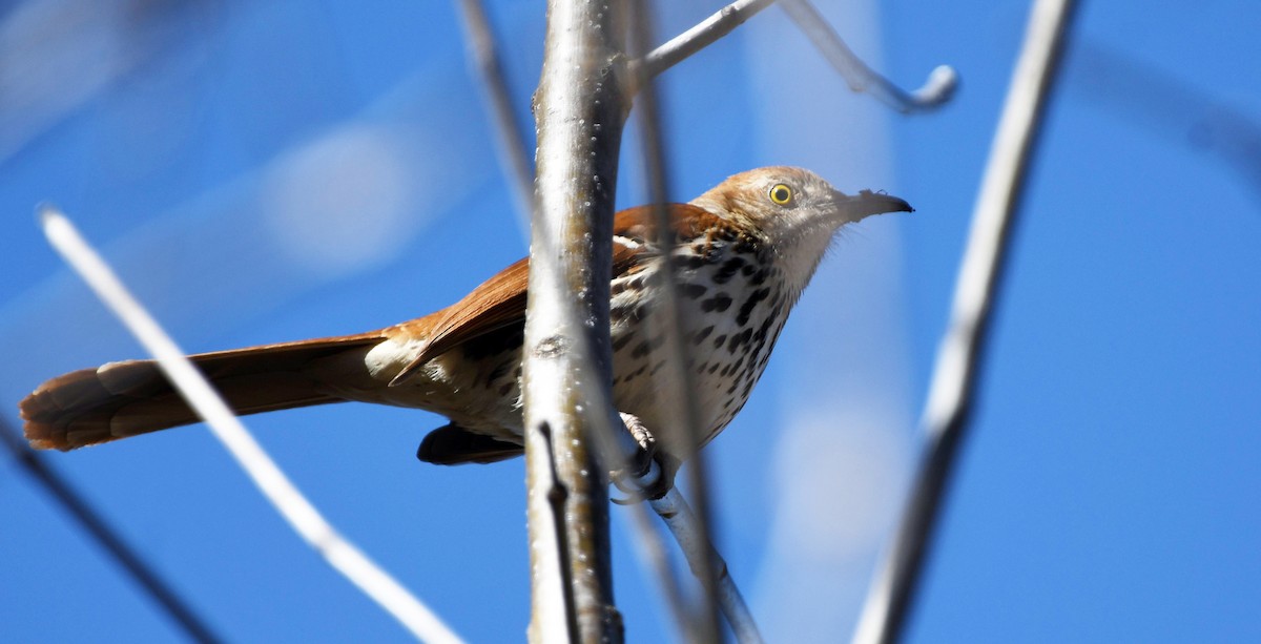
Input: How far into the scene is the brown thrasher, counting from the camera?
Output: 0.548 metres
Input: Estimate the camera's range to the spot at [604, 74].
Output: 0.380 metres
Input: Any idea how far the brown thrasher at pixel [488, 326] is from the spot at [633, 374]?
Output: 0.045 metres
